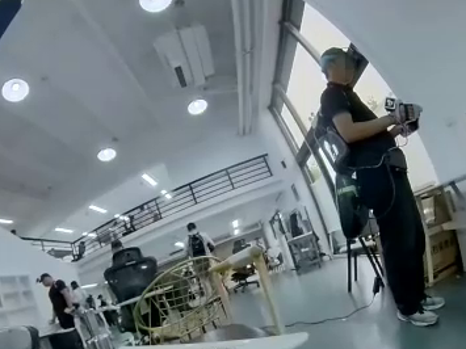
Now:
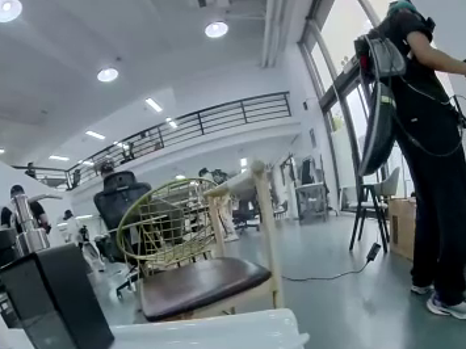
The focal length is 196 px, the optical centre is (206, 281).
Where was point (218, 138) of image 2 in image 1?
[210, 205]
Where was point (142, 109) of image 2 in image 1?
[139, 184]
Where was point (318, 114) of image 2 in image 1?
[296, 170]
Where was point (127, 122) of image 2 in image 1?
[127, 196]
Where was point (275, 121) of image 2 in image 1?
[258, 183]
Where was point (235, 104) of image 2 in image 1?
[221, 172]
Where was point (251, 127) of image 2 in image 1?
[238, 192]
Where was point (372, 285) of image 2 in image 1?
[376, 322]
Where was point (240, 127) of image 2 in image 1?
[229, 193]
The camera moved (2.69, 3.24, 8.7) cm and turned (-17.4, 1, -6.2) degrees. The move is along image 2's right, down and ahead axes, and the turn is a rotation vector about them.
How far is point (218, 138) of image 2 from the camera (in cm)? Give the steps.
Match in image 1: (210, 205)
Lens distortion: too large to triangulate
Estimated depth: about 478.1 cm
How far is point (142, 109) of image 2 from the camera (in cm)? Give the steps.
Match in image 1: (139, 184)
Lens distortion: too large to triangulate
Estimated depth: about 472.1 cm
